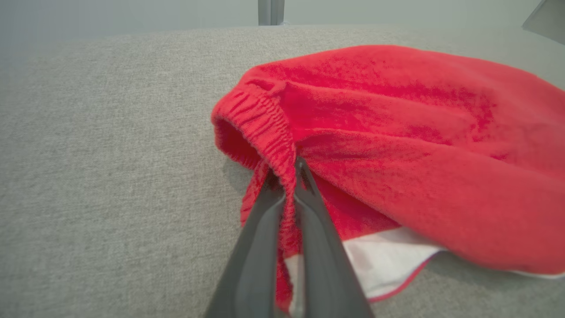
Measured from the camera, the surface at (45, 67) is 18 cm away.
In this image, the depth of the surface at (135, 47) is roughly 21 cm.
In this image, the depth of the surface at (85, 85) is roughly 17 cm.
The surface at (106, 47) lies at roughly 21 cm from the camera.
The camera is separated from the surface at (208, 166) by 13 cm.
The distance from the camera to the surface at (67, 44) is 21 cm.
The estimated depth of the surface at (201, 264) from the camera is 10 cm.
The surface at (67, 44) and the surface at (201, 264) are 28 cm apart.
